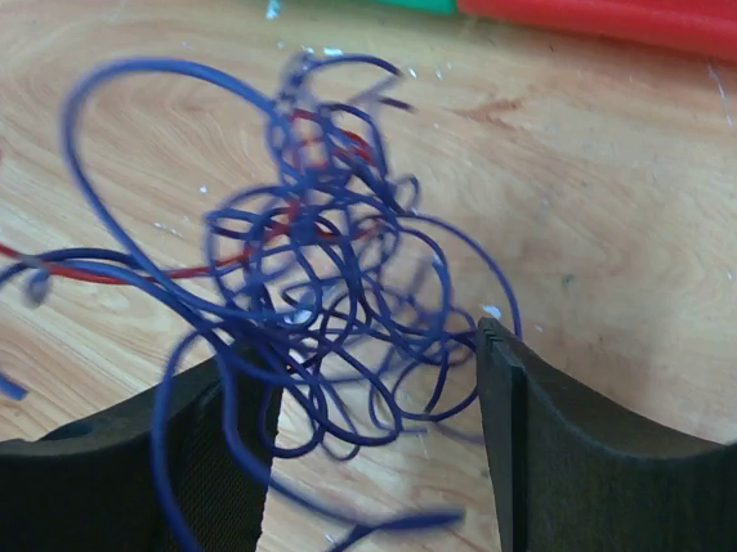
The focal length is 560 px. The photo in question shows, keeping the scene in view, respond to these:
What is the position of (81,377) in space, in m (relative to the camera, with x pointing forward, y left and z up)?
(0.245, 0.122, -0.043)

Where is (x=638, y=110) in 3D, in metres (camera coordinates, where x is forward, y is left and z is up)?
(0.172, -0.088, 0.054)

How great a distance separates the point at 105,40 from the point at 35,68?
0.157ft

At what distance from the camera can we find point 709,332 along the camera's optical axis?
153mm

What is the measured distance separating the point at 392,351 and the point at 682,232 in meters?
0.099

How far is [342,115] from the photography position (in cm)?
21.7

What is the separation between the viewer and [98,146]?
0.269m

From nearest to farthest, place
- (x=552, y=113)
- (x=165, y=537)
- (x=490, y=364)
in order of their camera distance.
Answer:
1. (x=165, y=537)
2. (x=490, y=364)
3. (x=552, y=113)

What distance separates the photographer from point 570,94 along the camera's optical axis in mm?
182

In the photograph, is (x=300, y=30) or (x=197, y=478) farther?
(x=300, y=30)

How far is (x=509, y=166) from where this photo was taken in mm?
186

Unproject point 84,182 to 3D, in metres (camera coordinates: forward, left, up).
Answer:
(0.262, 0.130, 0.044)

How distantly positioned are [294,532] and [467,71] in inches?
6.85

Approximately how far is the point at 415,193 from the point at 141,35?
0.172m

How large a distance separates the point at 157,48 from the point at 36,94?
79 mm

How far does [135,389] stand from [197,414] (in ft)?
0.530

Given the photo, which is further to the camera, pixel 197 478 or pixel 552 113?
pixel 552 113

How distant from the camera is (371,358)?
0.193m

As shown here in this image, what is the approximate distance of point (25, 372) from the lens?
25.9 cm

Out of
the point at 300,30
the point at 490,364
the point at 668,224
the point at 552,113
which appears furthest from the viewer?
the point at 300,30

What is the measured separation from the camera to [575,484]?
6.5 centimetres

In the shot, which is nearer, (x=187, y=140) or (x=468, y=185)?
(x=468, y=185)

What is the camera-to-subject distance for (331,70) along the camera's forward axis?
0.223 meters
